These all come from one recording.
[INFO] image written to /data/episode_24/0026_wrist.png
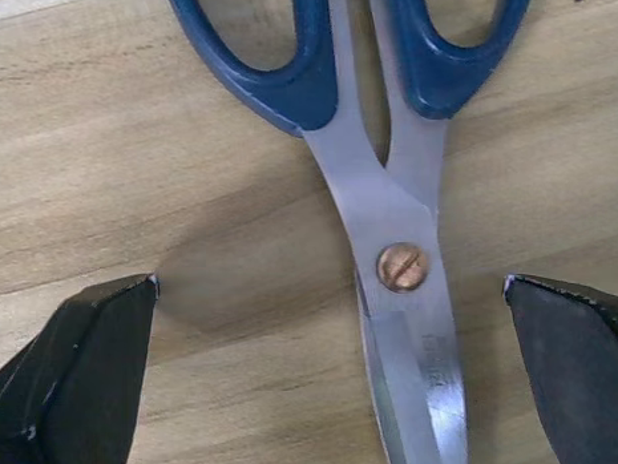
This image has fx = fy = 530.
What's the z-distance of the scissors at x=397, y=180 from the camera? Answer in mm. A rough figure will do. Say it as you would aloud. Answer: one hundred one millimetres
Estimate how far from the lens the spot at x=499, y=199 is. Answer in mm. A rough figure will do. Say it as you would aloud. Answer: one hundred eleven millimetres
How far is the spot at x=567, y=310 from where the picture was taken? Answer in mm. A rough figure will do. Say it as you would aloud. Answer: eighty-five millimetres
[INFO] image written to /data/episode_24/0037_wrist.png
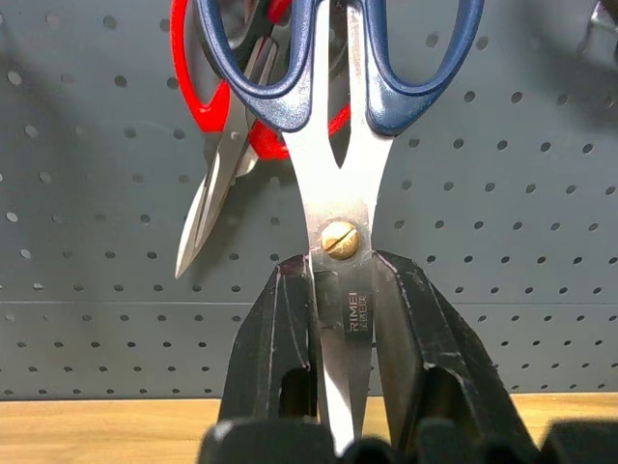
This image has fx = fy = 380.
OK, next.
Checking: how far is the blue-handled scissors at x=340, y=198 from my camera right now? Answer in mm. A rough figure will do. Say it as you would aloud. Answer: ninety-seven millimetres
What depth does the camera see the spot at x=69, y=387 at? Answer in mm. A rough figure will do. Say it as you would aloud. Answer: two hundred ninety millimetres
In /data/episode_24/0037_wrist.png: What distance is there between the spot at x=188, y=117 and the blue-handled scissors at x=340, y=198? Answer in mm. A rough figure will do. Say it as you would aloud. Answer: one hundred eighteen millimetres
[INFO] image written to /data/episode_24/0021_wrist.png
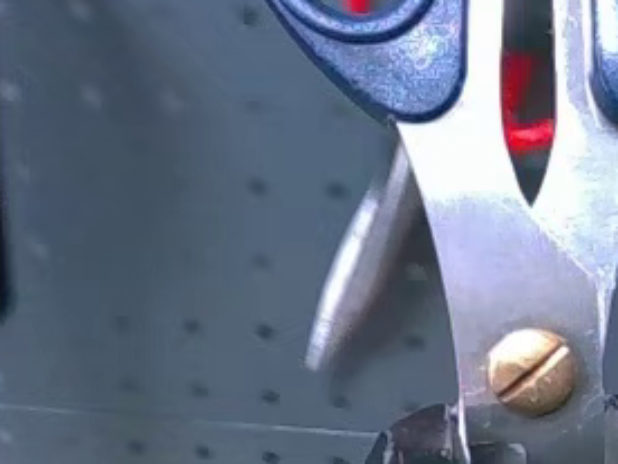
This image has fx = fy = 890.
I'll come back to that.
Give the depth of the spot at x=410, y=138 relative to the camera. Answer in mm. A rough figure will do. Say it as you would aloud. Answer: ninety-six millimetres
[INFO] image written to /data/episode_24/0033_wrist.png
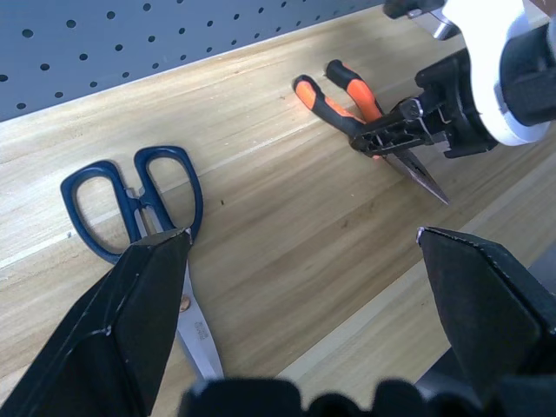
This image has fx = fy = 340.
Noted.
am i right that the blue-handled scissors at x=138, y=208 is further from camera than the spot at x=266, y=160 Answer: no
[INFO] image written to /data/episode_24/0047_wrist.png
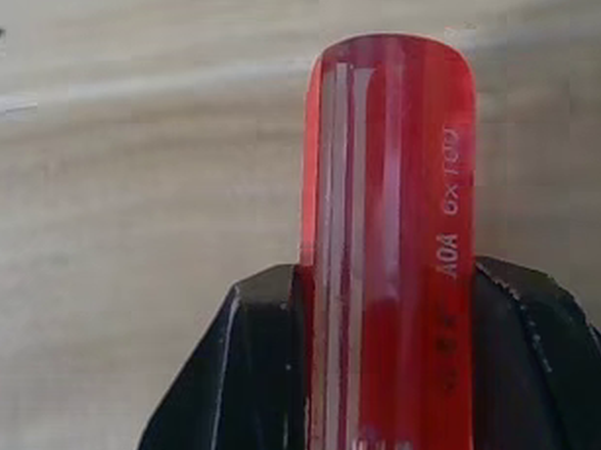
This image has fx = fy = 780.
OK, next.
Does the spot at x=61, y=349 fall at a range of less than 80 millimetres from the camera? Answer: no
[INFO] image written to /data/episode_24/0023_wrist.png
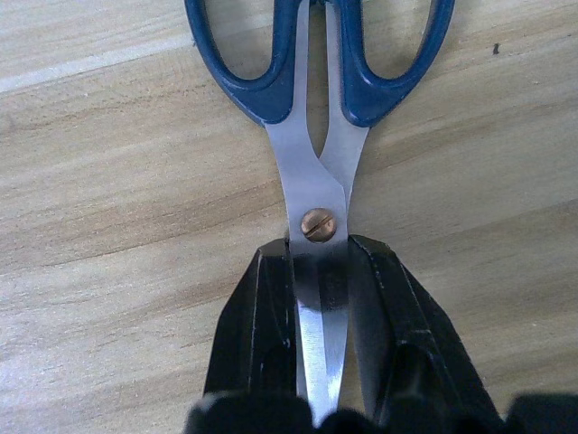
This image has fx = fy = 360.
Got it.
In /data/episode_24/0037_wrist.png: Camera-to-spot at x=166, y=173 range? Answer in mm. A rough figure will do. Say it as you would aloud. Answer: one hundred ninety-seven millimetres
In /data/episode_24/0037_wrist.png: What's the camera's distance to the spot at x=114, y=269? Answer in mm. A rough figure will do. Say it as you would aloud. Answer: two hundred thirty millimetres
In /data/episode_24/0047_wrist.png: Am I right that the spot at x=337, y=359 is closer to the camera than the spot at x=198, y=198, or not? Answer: yes
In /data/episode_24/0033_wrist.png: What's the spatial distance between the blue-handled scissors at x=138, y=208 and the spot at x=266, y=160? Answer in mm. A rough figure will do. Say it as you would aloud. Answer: one hundred eight millimetres
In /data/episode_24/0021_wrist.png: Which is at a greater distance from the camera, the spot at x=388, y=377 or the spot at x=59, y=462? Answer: the spot at x=59, y=462
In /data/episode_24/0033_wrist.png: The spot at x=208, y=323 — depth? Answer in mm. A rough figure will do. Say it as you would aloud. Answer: two hundred twenty-three millimetres
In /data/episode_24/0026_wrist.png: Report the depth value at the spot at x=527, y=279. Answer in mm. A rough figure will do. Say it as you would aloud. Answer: ninety-six millimetres
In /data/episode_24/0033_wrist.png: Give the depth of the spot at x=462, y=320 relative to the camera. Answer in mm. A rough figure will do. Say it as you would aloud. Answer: eighty-two millimetres
